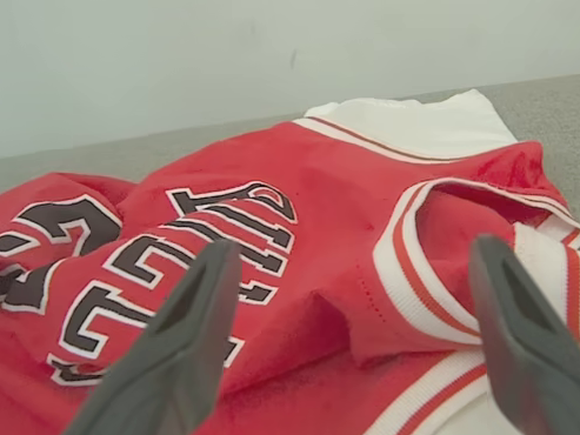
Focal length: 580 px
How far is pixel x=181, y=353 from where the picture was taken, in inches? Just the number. 3.4
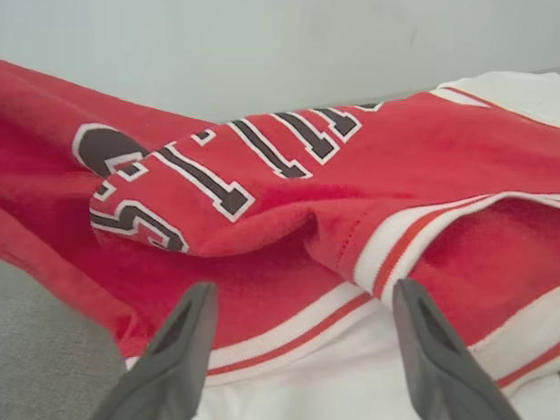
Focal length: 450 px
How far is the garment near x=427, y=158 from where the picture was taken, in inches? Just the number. 8.1
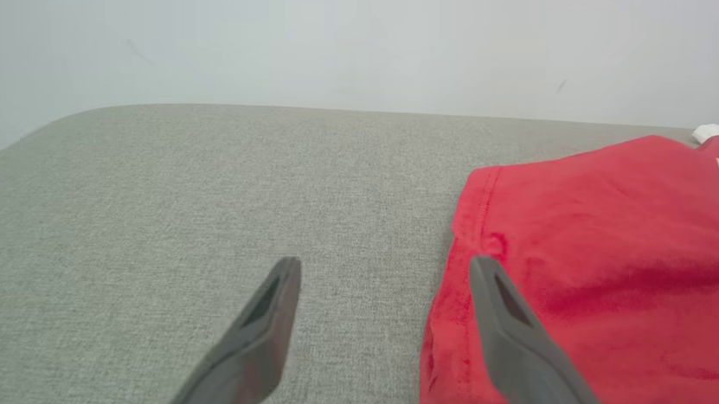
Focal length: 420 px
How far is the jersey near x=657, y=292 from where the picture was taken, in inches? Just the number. 7.7
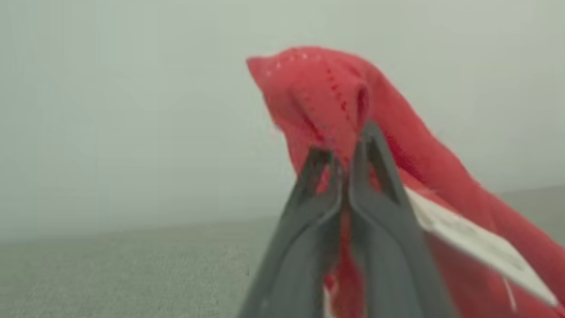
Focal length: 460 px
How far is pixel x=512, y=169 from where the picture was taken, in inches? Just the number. 23.8
